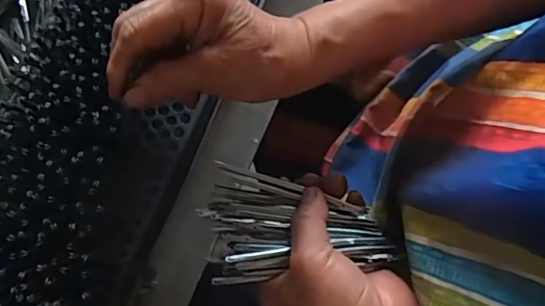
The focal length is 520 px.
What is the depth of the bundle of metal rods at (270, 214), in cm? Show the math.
Opposite edges: (207, 261), (394, 243)
Physical span ≈ 12.1 cm
Apparent span = √((394 − 207)² + (261 − 243)²) = 188 px
Depth = focal length × physical span ÷ apparent span = 520 × 12.1 ÷ 188 = 33.5 cm
